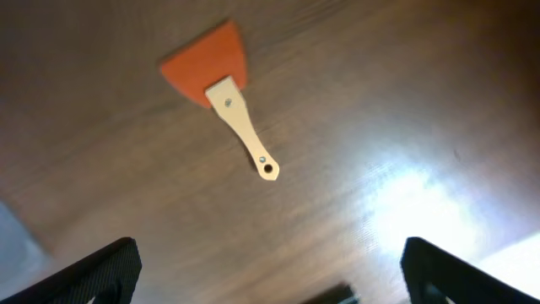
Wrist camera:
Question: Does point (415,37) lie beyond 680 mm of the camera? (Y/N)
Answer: N

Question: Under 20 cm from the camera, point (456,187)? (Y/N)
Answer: N

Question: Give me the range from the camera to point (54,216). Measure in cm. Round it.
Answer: 35 cm

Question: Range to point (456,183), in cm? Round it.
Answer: 35 cm

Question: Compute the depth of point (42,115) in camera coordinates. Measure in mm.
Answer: 321 mm

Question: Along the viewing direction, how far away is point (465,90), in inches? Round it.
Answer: 13 in

